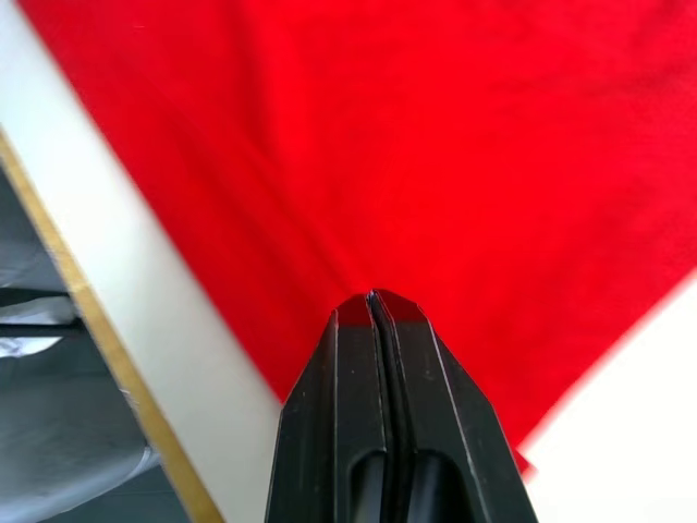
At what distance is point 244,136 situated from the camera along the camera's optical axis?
185 millimetres

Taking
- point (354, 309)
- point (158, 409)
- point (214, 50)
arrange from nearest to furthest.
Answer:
point (354, 309), point (158, 409), point (214, 50)

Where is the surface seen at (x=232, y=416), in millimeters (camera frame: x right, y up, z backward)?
(-39, -55, -144)

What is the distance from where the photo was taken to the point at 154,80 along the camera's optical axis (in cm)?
19.9

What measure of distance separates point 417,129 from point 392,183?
0.030 m

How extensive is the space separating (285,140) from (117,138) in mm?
75

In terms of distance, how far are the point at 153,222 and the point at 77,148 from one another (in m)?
0.053

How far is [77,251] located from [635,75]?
0.255 metres

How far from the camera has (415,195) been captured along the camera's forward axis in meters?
0.173

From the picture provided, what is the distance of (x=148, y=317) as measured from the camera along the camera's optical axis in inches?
6.18

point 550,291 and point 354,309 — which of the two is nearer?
point 354,309

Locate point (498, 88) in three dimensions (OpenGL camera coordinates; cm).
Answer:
(6.9, 7.6, -19.3)

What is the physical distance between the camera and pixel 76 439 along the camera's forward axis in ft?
0.973

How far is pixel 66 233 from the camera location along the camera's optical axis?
17.0cm

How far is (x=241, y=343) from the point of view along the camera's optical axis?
15.3 centimetres

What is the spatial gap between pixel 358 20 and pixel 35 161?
161 mm

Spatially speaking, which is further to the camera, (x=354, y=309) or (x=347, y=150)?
(x=347, y=150)

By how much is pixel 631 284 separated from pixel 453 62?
12.3 cm

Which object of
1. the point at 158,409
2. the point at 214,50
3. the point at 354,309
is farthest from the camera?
the point at 214,50

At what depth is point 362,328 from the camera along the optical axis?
0.075 meters

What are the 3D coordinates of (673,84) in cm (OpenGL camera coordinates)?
(15.0, 7.9, -19.4)

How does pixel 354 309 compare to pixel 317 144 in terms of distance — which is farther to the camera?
pixel 317 144

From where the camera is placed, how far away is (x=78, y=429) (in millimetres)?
300
